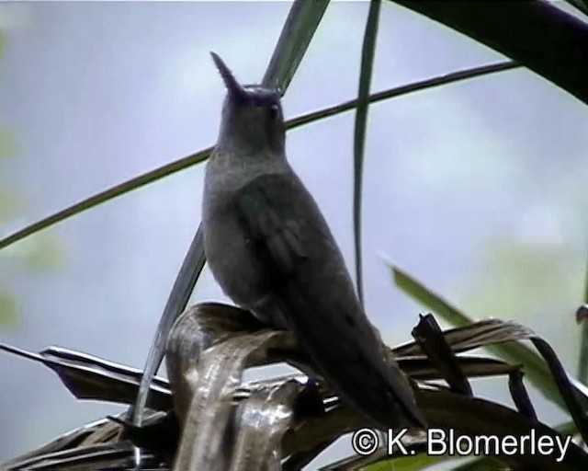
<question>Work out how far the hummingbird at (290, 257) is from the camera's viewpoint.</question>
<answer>Approximately 35.5 cm.</answer>
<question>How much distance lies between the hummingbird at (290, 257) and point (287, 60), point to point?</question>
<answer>I'd say 5.4 cm.</answer>
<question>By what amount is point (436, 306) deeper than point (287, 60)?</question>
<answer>It's 10.2 cm farther away.</answer>
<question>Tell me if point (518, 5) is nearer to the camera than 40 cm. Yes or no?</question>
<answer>yes</answer>
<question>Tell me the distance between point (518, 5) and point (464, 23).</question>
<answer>Looks like 1.5 cm.</answer>
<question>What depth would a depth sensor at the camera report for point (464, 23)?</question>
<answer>I'd say 26.0 cm.</answer>
